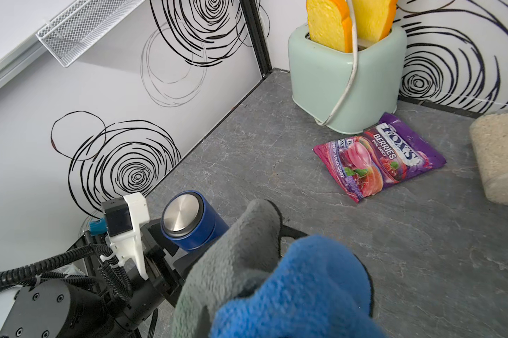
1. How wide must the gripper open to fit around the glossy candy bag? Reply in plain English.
I'd say 10.6 centimetres.
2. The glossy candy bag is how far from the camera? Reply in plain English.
I'd estimate 41.9 centimetres.
